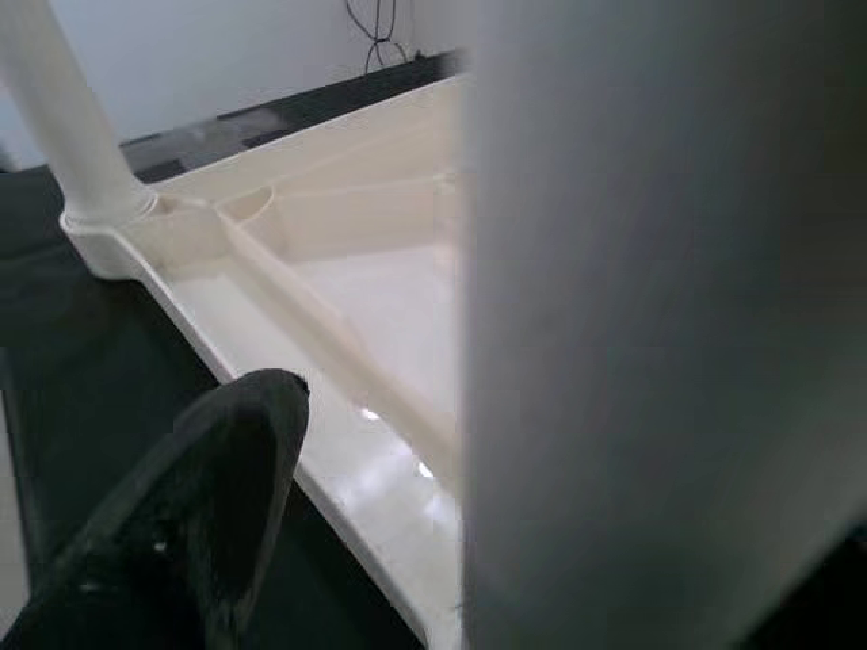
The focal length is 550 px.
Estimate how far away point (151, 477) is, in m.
0.07
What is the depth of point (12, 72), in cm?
25.2
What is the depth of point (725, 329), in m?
0.07
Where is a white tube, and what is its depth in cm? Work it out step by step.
Location: (61, 111)
Opposite edges: (31, 129), (92, 95)
Apparent span = sqrt((92 - 31)**2 + (129 - 95)**2) = 70 px
Real span ~ 3.7 cm
Distance = focal length * real span / apparent span = 550 * 3.7 / 70 = 29.1 cm
